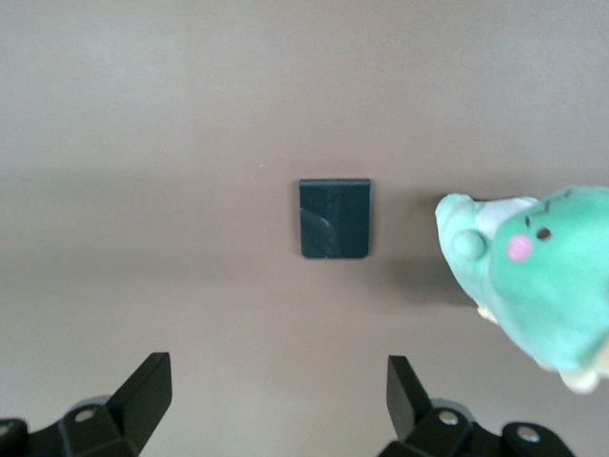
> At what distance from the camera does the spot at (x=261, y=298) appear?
It's 42.9 cm away.
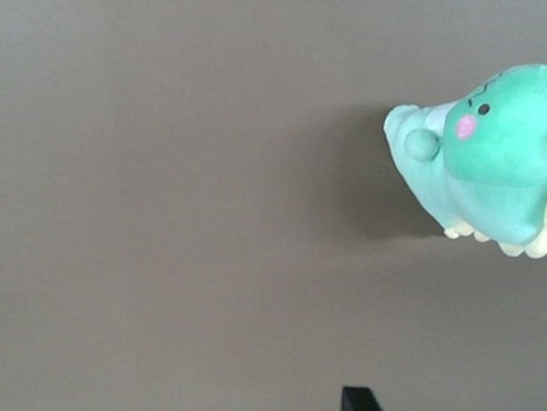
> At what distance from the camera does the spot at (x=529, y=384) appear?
It's 64.8 cm away.
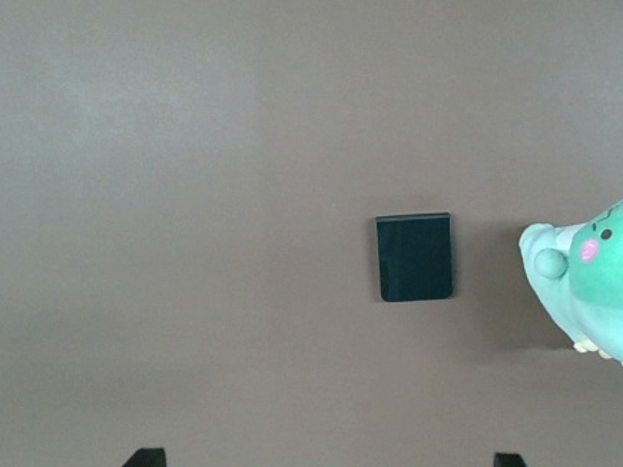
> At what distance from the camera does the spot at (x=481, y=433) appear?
It's 55.7 cm away.
